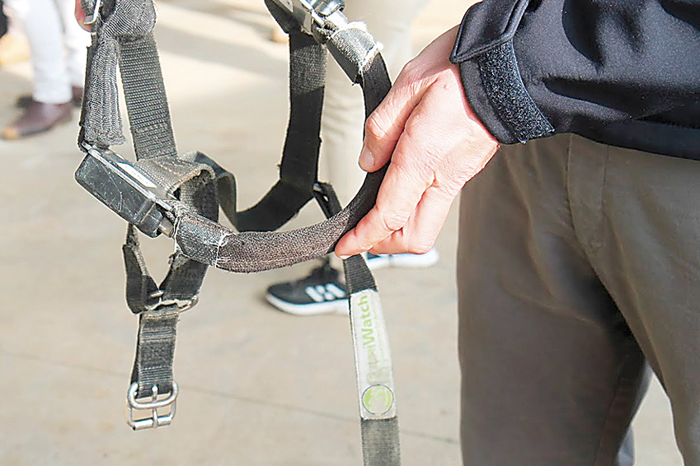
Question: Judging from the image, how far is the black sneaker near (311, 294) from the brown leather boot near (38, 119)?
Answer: Roughly 138.7 centimeters in a straight line.

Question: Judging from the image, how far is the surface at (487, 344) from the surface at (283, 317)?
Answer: Roughly 111.6 centimeters in a straight line.

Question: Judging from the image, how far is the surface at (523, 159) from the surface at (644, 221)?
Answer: Roughly 20.3 centimeters in a straight line.

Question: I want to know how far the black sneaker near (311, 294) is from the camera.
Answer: Somewhere near 290.9 centimeters.

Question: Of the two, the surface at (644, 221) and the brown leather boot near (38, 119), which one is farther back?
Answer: The brown leather boot near (38, 119) is the more distant one.

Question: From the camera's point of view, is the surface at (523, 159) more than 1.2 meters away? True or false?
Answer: true

